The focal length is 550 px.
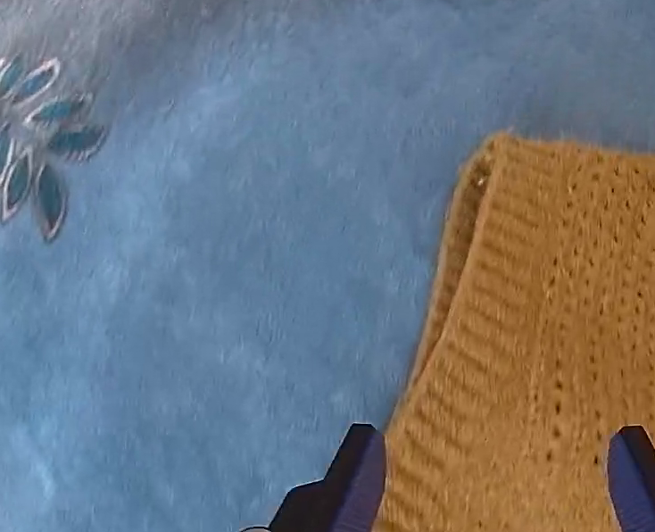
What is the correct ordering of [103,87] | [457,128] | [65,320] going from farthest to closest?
[457,128] → [103,87] → [65,320]

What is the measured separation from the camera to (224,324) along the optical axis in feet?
0.622

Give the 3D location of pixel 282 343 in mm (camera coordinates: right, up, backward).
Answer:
(-16, -27, -193)

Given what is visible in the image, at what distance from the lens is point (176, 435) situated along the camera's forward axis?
6.97 inches

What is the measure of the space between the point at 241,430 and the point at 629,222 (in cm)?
18.8

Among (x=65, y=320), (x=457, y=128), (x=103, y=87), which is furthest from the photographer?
(x=457, y=128)

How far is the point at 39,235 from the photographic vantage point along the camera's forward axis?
180 mm

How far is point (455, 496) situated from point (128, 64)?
0.207 metres

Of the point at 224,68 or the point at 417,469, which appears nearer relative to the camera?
the point at 417,469

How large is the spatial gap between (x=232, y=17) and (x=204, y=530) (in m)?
0.197

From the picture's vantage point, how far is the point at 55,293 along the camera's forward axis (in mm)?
177

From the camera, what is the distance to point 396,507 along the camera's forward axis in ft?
0.576

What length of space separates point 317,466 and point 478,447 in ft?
0.196

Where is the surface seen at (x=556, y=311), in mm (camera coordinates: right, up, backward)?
(92, -19, -208)

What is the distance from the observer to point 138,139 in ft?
0.643

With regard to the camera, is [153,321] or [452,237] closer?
[153,321]

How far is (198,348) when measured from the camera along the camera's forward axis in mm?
186

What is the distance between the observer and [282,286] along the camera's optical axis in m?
0.197

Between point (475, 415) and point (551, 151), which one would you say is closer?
point (475, 415)

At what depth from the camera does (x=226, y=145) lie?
0.204 m

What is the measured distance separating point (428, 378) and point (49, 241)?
0.147 m

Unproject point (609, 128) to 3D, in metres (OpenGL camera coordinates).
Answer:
(0.144, 0.075, -0.254)

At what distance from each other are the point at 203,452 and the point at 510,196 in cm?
15.1
